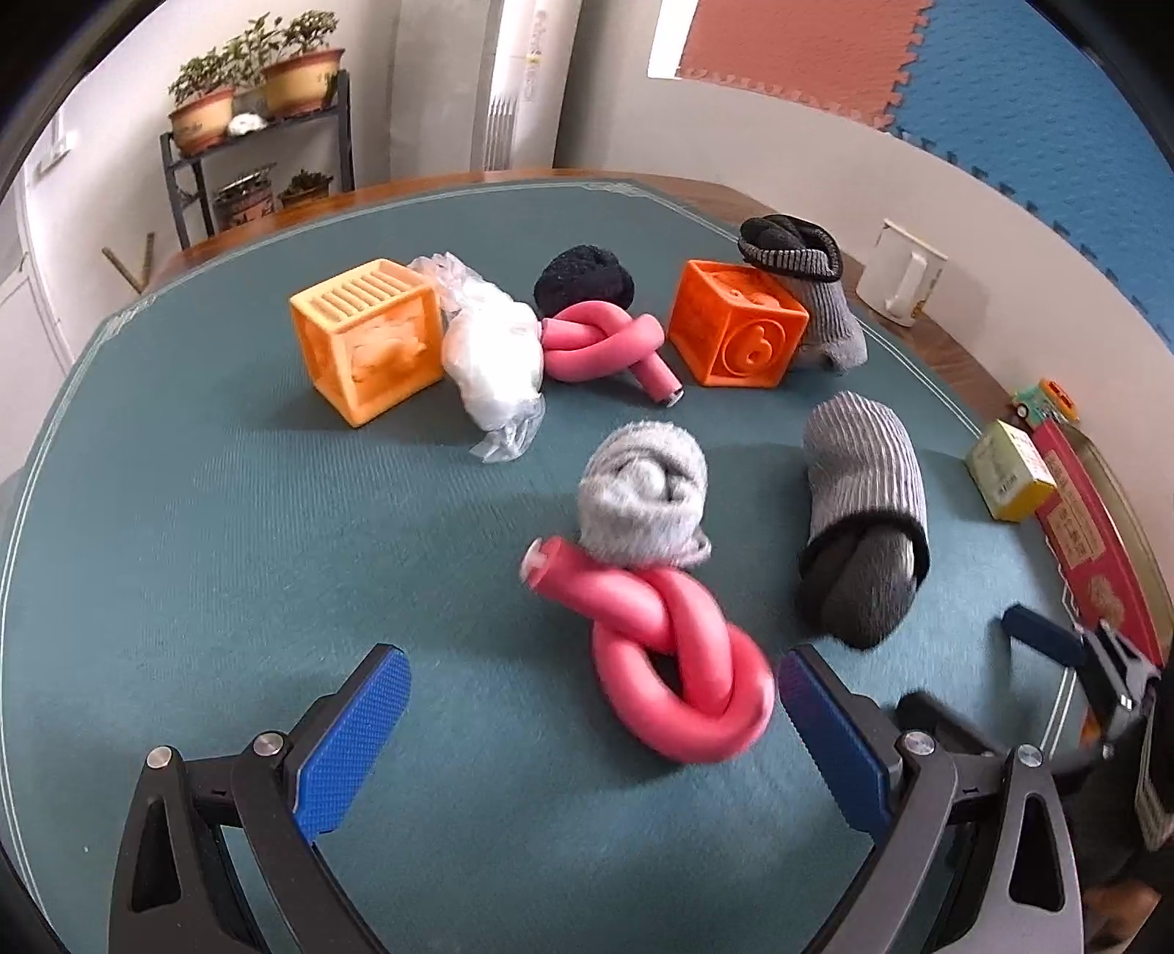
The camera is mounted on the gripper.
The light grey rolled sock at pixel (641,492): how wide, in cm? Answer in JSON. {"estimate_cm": 3.4}
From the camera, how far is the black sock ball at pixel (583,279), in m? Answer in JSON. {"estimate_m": 0.206}
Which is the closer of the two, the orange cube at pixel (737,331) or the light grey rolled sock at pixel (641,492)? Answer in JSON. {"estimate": "light grey rolled sock"}
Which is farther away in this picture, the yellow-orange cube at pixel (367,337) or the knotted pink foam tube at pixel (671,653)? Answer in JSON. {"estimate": "yellow-orange cube"}
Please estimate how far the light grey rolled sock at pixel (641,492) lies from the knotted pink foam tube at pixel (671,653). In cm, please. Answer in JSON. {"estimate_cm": 5.0}
